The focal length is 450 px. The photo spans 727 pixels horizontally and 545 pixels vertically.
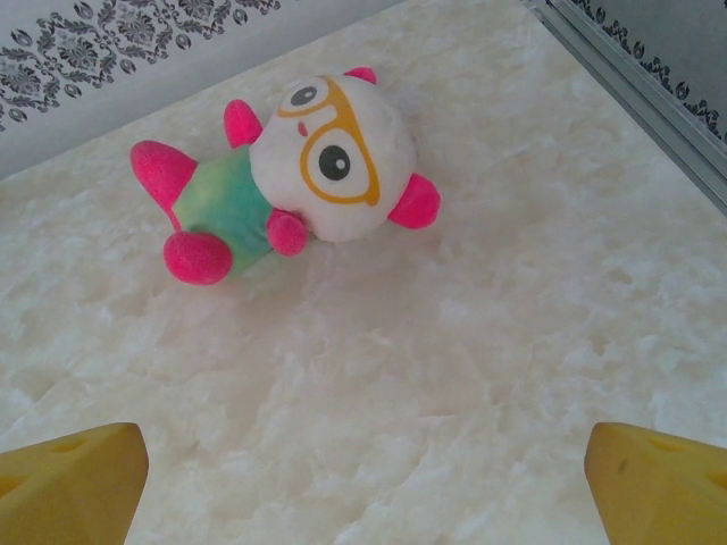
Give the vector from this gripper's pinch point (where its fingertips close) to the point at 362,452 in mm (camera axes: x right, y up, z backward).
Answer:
(-1, -72, -179)

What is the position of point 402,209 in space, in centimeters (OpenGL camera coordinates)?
(2.7, 4.6, -30.6)

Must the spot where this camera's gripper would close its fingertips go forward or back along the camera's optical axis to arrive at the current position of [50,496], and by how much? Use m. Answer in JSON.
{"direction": "back", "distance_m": 0.027}

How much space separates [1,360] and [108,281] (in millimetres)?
104

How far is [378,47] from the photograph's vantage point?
16.87 inches

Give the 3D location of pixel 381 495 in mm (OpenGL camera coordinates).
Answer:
(10, -127, -260)

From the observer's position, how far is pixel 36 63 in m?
0.402

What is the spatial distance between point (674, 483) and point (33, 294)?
0.460m

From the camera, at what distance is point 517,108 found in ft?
1.186

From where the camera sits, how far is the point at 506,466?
25.3 cm

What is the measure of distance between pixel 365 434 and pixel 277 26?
1.300 ft

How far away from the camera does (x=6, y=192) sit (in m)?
0.451

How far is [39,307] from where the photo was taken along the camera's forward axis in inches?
14.84

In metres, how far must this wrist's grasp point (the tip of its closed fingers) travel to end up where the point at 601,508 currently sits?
0.049

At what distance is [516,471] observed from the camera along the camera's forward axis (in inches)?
9.85

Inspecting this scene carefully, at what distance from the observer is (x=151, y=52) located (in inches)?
16.76

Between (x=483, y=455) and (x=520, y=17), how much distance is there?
15.01 inches

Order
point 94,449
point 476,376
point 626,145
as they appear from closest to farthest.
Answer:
point 94,449, point 476,376, point 626,145

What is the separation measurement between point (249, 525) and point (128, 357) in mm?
157

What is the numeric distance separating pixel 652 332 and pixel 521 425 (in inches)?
3.84

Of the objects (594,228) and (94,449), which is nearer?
(94,449)

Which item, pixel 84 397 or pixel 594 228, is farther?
pixel 84 397

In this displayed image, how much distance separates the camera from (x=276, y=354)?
12.29 inches

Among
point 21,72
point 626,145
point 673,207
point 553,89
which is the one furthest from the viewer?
point 21,72

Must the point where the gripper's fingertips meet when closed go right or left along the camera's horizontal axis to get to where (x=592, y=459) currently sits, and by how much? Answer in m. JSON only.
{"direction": "right", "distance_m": 0.047}

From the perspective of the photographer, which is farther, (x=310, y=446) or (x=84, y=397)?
(x=84, y=397)

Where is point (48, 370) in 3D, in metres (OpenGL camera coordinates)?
(-0.247, -0.073, -0.346)
